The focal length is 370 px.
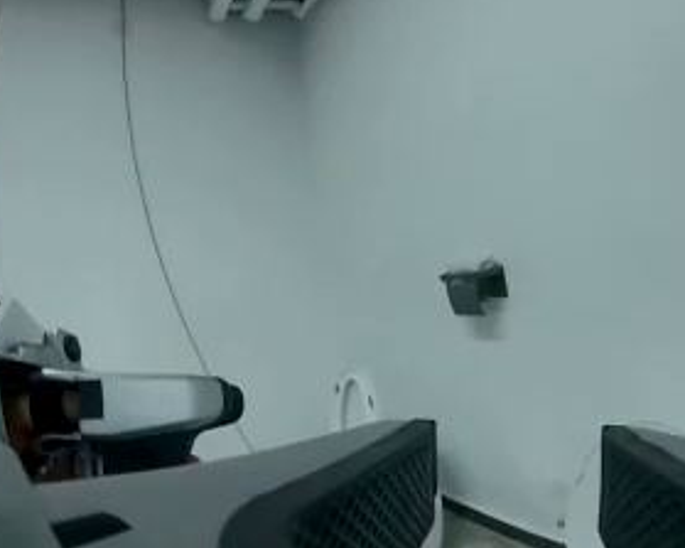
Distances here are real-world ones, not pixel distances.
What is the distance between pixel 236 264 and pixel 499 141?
1.320 meters

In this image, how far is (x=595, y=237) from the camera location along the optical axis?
0.721 meters

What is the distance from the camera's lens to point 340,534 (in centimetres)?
7.4

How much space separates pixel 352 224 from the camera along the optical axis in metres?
1.690

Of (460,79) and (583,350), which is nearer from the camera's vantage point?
(583,350)

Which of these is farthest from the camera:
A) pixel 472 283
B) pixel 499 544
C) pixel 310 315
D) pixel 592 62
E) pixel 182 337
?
pixel 310 315

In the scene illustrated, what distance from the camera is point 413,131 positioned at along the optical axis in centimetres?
123.2

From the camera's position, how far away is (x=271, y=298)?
1.888 metres

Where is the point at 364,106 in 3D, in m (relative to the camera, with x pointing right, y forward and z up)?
(0.055, 1.472, 0.666)

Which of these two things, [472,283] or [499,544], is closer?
[472,283]

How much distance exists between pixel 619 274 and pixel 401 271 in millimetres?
845

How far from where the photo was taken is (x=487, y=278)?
984 millimetres

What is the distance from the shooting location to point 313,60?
1.823 metres

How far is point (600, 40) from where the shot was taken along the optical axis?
610 millimetres

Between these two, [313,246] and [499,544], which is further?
[313,246]

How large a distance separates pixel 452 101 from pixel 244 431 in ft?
5.399

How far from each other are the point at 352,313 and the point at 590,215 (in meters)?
1.269

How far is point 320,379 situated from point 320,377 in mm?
13

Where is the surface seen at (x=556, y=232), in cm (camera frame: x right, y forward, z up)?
(51.7, 81.5, 10.4)

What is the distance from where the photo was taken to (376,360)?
1.733 meters

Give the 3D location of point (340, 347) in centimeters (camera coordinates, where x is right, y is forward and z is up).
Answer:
(-2.1, 199.2, -37.5)

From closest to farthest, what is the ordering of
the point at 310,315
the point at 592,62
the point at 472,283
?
the point at 592,62 < the point at 472,283 < the point at 310,315

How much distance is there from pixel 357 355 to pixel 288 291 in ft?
1.475
